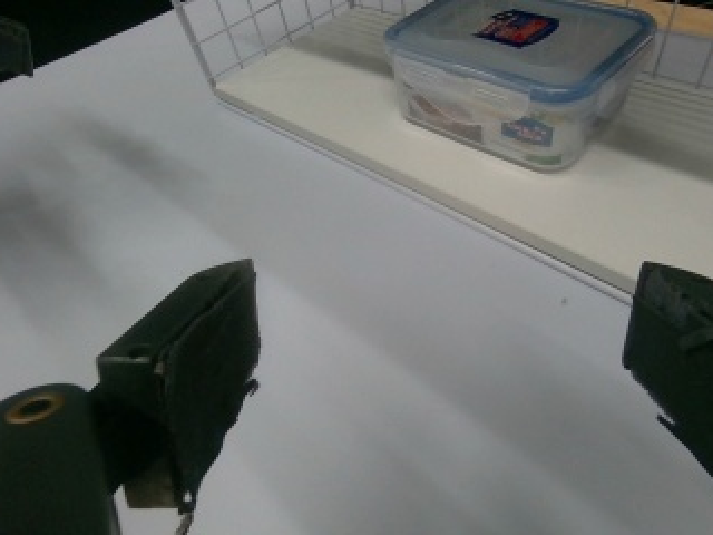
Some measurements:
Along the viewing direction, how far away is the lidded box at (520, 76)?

Estimated at 8.4 inches.

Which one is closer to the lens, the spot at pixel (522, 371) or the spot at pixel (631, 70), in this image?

Should be the spot at pixel (522, 371).

